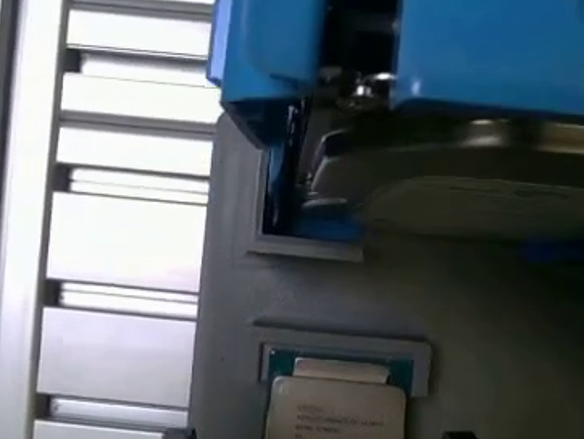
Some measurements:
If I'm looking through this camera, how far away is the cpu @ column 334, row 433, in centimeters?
19.1 cm
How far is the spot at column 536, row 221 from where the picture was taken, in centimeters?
13.7 cm
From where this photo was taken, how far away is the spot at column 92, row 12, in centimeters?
21.6 cm
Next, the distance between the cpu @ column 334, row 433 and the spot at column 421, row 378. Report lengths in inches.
1.3 in
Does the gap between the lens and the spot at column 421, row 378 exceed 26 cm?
no
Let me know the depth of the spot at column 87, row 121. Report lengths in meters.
0.215 m
